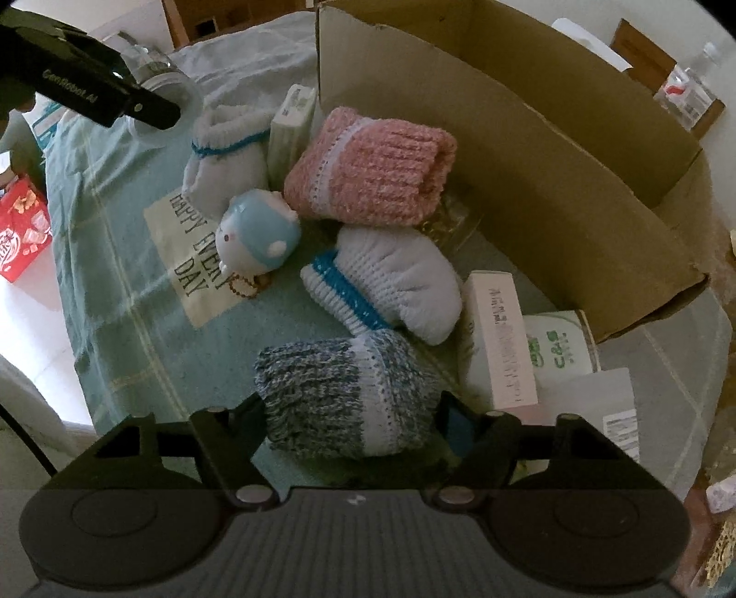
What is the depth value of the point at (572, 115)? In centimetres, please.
25.9 centimetres, roughly.
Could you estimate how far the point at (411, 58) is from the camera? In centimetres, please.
Close to 14.8 centimetres.
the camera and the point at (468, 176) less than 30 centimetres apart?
yes
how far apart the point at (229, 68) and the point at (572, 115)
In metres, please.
Straight line: 0.378 metres.
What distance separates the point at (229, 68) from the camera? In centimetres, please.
29.3 centimetres.
